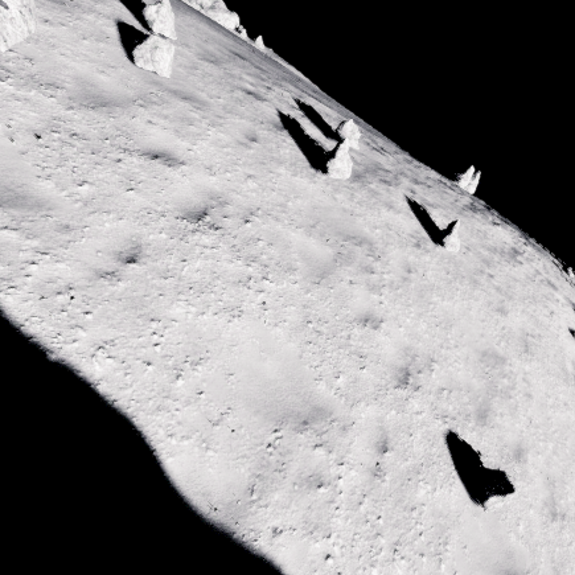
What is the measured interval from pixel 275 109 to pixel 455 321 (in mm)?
6301

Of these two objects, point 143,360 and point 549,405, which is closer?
point 143,360

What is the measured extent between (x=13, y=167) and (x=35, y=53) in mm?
2443

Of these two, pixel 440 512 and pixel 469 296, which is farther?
pixel 469 296

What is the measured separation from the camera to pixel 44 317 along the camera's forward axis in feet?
13.3

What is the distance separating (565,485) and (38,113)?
1115 centimetres

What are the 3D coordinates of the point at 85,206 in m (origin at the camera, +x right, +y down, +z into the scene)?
(-2.37, -0.93, 5.14)

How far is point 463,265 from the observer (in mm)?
11213

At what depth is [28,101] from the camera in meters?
5.66

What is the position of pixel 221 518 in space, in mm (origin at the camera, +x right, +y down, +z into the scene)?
(-635, 2235, 3918)

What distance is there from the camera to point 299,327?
602 centimetres

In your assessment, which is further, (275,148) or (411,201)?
(411,201)

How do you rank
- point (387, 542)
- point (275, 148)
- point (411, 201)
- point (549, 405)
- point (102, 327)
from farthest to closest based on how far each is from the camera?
point (411, 201) > point (549, 405) > point (275, 148) > point (387, 542) > point (102, 327)

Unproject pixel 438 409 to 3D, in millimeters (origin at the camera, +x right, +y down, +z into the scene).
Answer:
(2540, 2058, 6906)

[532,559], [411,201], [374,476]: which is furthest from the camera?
[411,201]

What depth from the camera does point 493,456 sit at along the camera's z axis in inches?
283

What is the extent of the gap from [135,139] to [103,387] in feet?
12.9

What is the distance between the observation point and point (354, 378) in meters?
6.11

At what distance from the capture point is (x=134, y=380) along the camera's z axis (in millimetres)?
4208

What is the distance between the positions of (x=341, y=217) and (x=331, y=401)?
14.0ft

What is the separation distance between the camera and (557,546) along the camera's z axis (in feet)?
22.7

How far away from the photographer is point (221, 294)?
5.53m

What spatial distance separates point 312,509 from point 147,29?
9.15 m
